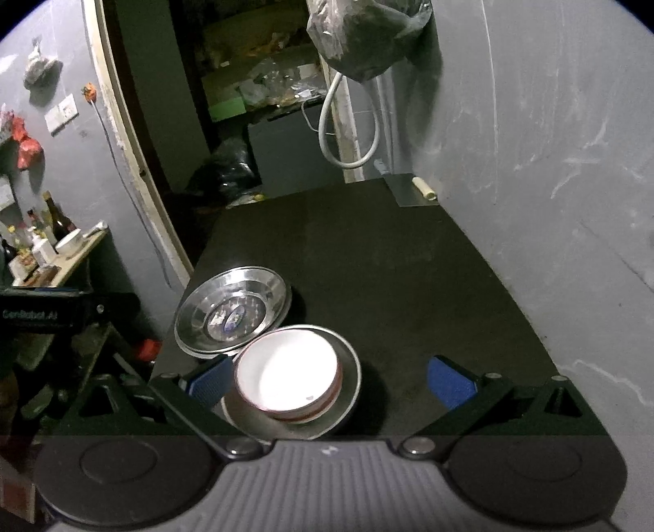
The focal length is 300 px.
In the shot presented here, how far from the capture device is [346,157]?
937mm

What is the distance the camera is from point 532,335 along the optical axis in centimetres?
28.9

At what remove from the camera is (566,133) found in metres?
0.18

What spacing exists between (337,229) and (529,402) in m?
0.49

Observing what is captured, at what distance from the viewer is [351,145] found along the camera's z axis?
0.90m

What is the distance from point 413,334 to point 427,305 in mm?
51

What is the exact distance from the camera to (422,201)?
57.3cm

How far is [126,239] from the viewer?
39.27 inches

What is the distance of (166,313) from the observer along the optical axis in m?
1.24

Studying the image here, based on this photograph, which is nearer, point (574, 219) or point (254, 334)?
point (574, 219)

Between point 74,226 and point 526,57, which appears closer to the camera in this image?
point 526,57

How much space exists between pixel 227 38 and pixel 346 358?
225.9cm

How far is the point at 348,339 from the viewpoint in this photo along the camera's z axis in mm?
345

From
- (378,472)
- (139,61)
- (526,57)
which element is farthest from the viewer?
(139,61)

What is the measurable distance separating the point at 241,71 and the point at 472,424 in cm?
230.8

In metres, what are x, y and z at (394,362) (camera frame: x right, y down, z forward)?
(0.066, 0.082, 0.308)

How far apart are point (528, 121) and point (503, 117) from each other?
0.157ft

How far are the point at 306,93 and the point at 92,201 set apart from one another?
1055mm

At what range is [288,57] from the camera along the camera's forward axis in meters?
1.65

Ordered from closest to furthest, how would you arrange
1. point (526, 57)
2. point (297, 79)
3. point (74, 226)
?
point (526, 57) < point (74, 226) < point (297, 79)

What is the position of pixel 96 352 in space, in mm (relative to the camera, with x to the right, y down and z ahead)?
(-978, 285, 960)

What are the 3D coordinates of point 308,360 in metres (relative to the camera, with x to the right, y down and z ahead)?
(-0.020, 0.067, 0.261)

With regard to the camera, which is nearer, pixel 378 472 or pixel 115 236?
pixel 378 472
